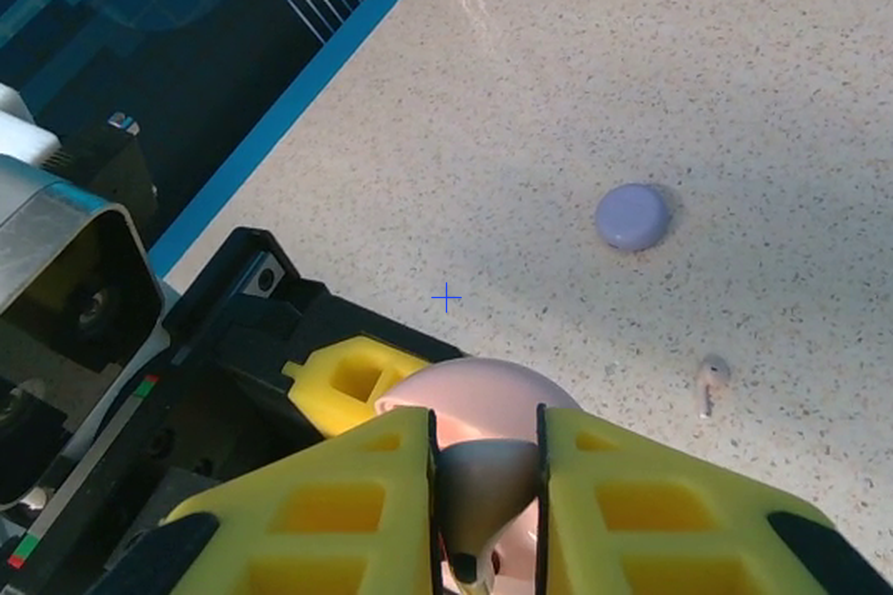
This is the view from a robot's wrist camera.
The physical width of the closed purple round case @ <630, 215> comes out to 50mm.
